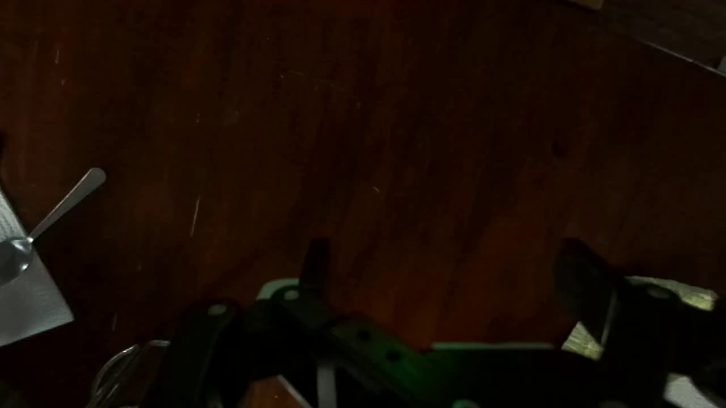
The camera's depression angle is 75 degrees.
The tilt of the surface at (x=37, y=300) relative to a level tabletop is 4 degrees.
